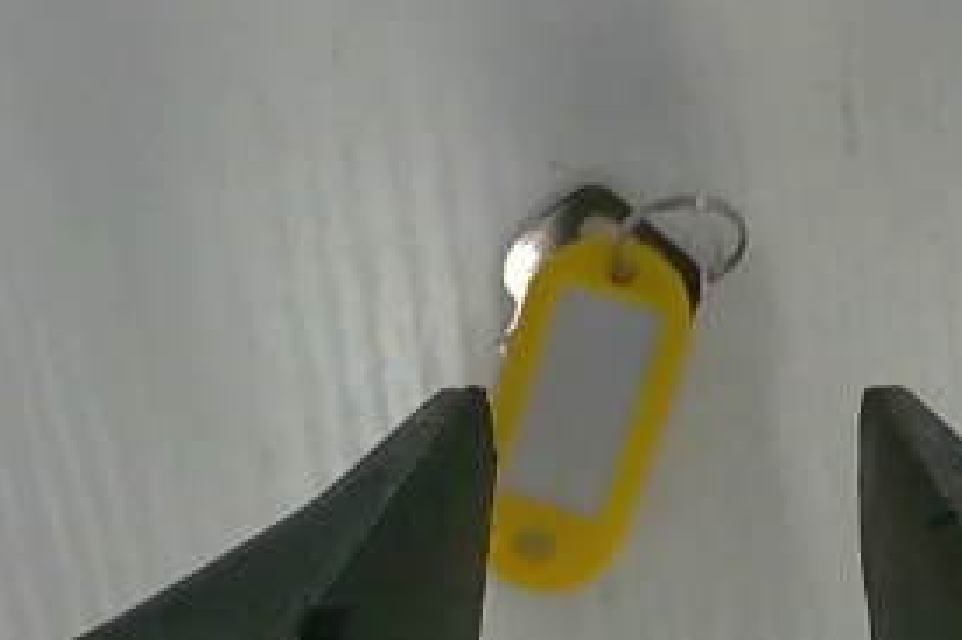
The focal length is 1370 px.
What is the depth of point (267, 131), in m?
0.179
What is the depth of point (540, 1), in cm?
17.7
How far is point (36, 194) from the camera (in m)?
0.179
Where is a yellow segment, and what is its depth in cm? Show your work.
Position in the image: (624, 347)
Edge pixels: (534, 584), (625, 243)
Size in the image = √((625 − 534)² + (584 − 243)²) = 353 px
Actual size ≈ 4.8 cm
Distance = focal length × actual size / size in the image = 1370 × 4.8 / 353 = 18.6 cm
